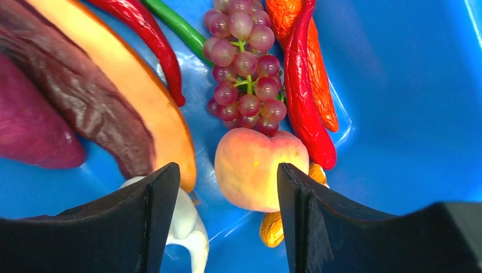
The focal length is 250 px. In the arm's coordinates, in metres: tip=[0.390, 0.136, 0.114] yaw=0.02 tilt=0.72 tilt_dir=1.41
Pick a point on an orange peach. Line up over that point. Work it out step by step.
Orange peach: pixel (258, 165)
Going straight down, the gripper lands at: (220, 151)
Error right in the picture ≈ 0.026 m
Error up in the picture ≈ -0.008 m
Picture right, in the arm's axes = (cos(yaw), sin(yaw)) = (cos(0.02), sin(0.02)) = (1.000, 0.020)
Picture up, in the arm's axes = (-sin(yaw), cos(yaw)) = (-0.020, 1.000)
Move = error right * picture right + error up * picture up = 0.026 * (1.000, 0.020) + (-0.008) * (-0.020, 1.000) = (0.026, -0.007) m
New position = tip + move = (0.390, 0.136) + (0.026, -0.007) = (0.416, 0.129) m
Distance to move = sqrt(0.026^2 + (-0.007)^2) = 0.027 m
Lined up before the move (within 0.02 m)? 0.027 >= 0.02, so no
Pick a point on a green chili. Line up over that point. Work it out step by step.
Green chili: pixel (179, 25)
Going straight down, the gripper lands at: (220, 151)
Error right in the picture ≈ -0.030 m
Error up in the picture ≈ 0.099 m
Picture right, in the arm's axes = (cos(yaw), sin(yaw)) = (cos(0.02), sin(0.02)) = (1.000, 0.020)
Picture up, in the arm's axes = (-sin(yaw), cos(yaw)) = (-0.020, 1.000)
Move = error right * picture right + error up * picture up = -0.030 * (1.000, 0.020) + 0.099 * (-0.020, 1.000) = (-0.032, 0.098) m
New position = tip + move = (0.390, 0.136) + (-0.032, 0.098) = (0.358, 0.234) m
Distance to move = sqrt((-0.032)^2 + 0.098^2) = 0.103 m
Lined up before the move (within 0.02 m)? 0.103 >= 0.02, so no
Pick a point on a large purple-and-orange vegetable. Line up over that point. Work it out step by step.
Large purple-and-orange vegetable: pixel (86, 102)
Going straight down, the gripper lands at: (220, 151)
Error right in the picture ≈ -0.101 m
Error up in the picture ≈ 0.038 m
Picture right, in the arm's axes = (cos(yaw), sin(yaw)) = (cos(0.02), sin(0.02)) = (1.000, 0.020)
Picture up, in the arm's axes = (-sin(yaw), cos(yaw)) = (-0.020, 1.000)
Move = error right * picture right + error up * picture up = -0.101 * (1.000, 0.020) + 0.038 * (-0.020, 1.000) = (-0.102, 0.036) m
New position = tip + move = (0.390, 0.136) + (-0.102, 0.036) = (0.288, 0.172) m
Distance to move = sqrt((-0.102)^2 + 0.036^2) = 0.108 m
Lined up before the move (within 0.02 m)? 0.108 >= 0.02, so no
